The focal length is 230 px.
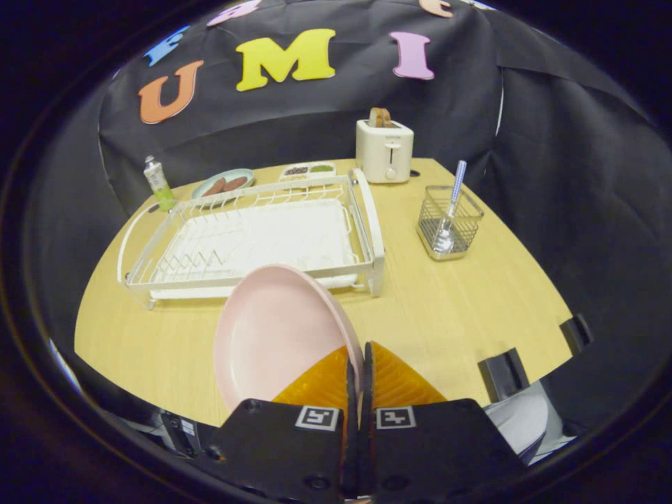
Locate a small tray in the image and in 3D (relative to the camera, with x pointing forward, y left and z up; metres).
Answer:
(308, 170), at (0.653, 0.091, 0.288)

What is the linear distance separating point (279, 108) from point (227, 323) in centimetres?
77.0

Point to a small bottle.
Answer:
(157, 183)

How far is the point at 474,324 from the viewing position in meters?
0.262

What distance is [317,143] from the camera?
2.397 feet

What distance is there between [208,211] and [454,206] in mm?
576

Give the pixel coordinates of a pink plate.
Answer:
(269, 336)

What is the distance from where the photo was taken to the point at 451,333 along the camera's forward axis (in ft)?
0.844

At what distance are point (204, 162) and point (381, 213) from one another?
2.374ft

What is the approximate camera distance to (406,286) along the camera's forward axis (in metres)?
0.329

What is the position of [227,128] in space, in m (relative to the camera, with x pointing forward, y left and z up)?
(0.622, 0.411, 0.508)

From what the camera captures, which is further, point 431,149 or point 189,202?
point 431,149

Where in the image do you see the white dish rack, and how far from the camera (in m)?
(259, 238), 0.422 m

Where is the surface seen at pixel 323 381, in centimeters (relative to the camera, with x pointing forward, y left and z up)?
(9.1, 0.8, -7.1)

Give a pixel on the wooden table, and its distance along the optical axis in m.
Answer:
(469, 308), 0.284 m

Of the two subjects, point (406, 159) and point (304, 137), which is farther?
point (304, 137)

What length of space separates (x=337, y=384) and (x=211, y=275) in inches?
13.49

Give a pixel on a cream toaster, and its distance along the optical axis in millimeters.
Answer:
(385, 148), 477 millimeters

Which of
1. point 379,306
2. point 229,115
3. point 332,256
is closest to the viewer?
point 379,306

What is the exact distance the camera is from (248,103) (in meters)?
0.568

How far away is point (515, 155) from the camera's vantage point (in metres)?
0.614

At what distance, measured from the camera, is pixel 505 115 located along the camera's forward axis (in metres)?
0.570

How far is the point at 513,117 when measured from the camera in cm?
52.9
